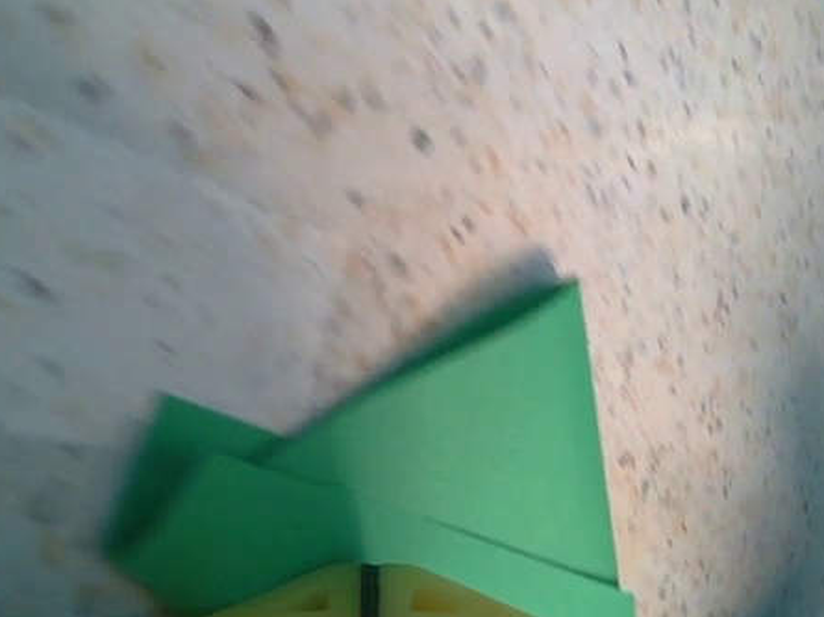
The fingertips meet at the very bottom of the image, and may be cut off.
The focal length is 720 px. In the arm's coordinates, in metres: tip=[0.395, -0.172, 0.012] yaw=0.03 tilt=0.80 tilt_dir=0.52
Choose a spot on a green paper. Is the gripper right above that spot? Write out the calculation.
Green paper: pixel (478, 438)
Spot straight below the gripper: (351, 590)
Offset right in the picture ≈ 0.022 m
Offset up in the picture ≈ 0.017 m
Picture right, in the arm's axes = (cos(yaw), sin(yaw)) = (cos(0.03), sin(0.03)) = (1.000, 0.030)
Picture up, in the arm's axes = (-sin(yaw), cos(yaw)) = (-0.030, 1.000)
Move = offset right * picture right + offset up * picture up = 0.022 * (1.000, 0.030) + 0.017 * (-0.030, 1.000) = (0.021, 0.018) m
Goal = tip + move = (0.395, -0.172) + (0.021, 0.018) = (0.416, -0.154) m
Distance to move = sqrt(0.021^2 + 0.018^2) = 0.028 m
Lined up (within 0.02 m)? 0.028 >= 0.02, so no
